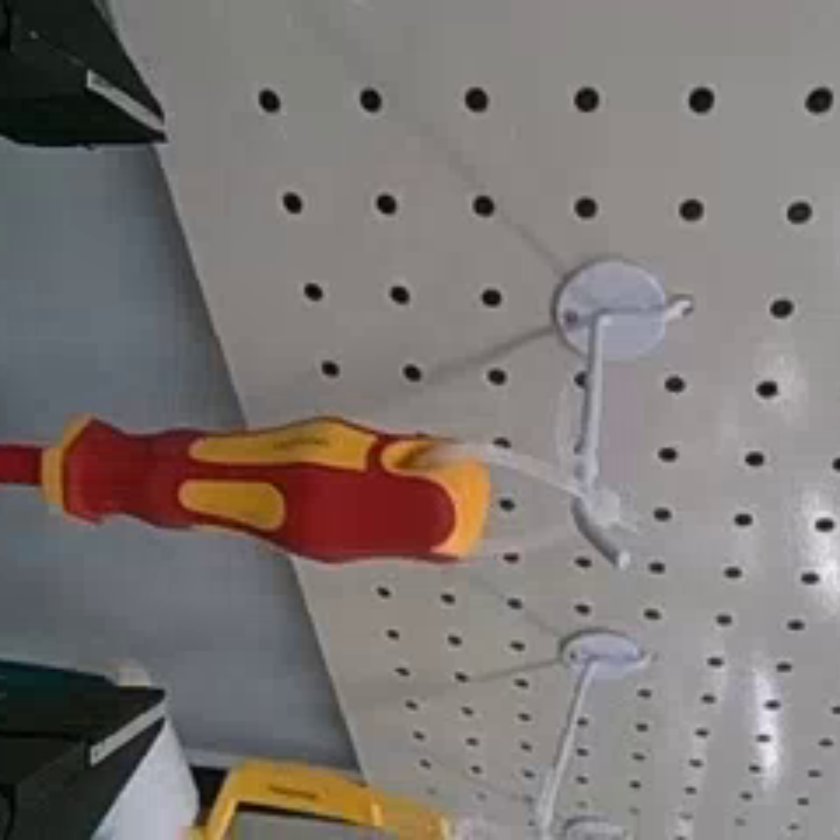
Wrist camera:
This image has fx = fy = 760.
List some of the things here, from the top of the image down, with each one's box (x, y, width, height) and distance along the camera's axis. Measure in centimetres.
1. white pegboard hook: [556, 259, 137, 308]; 22.8 cm
2. white pegboard hook: [536, 630, 115, 210]; 33.5 cm

